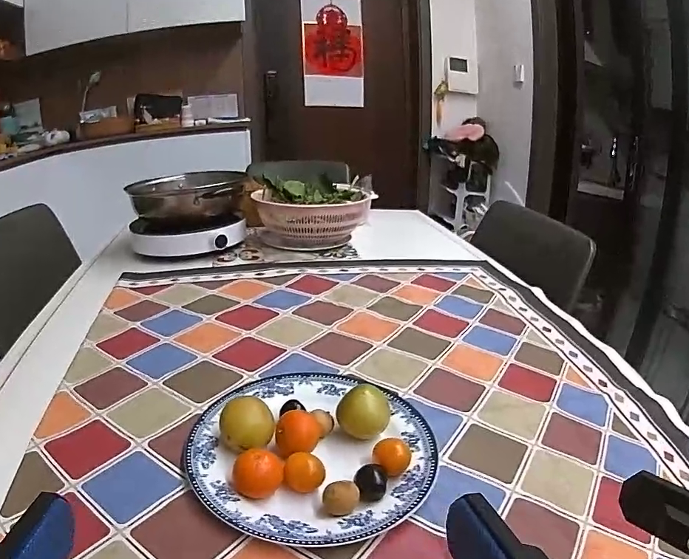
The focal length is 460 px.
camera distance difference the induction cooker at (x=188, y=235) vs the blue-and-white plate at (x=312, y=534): 55.0 cm
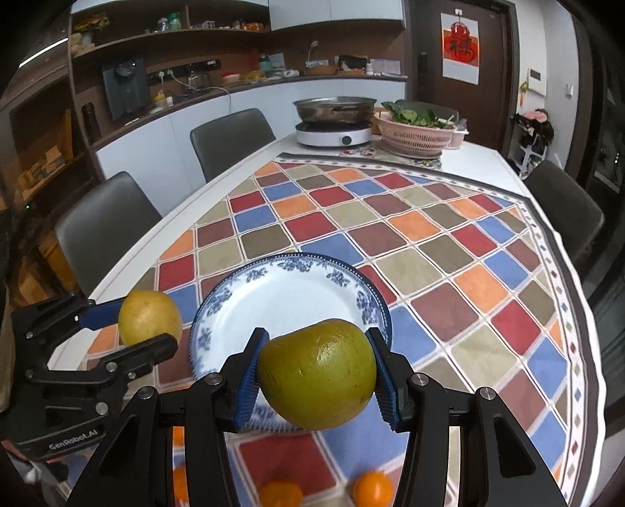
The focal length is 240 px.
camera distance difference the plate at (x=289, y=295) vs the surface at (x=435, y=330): 4.7 cm
